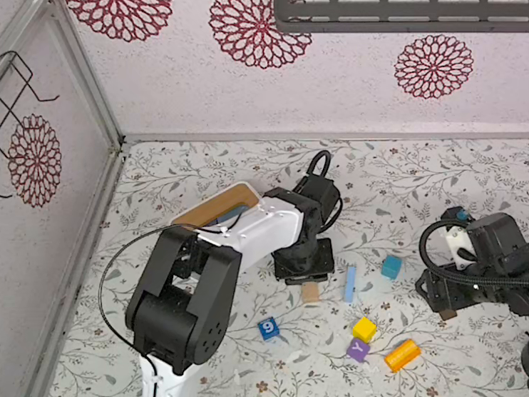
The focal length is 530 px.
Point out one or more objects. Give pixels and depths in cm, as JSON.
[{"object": "yellow wooden cube", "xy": [365, 330], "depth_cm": 91.6}, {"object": "purple letter Y cube", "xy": [357, 349], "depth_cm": 90.3}]
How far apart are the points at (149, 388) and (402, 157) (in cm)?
77.0
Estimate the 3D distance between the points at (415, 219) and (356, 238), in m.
0.130
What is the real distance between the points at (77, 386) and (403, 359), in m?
0.543
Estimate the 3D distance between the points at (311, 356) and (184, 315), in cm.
41.1
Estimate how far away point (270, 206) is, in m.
0.709
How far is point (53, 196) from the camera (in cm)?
103.6
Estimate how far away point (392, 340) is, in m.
0.927
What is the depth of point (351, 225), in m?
1.087
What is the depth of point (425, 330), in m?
0.938
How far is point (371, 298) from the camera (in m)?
0.979
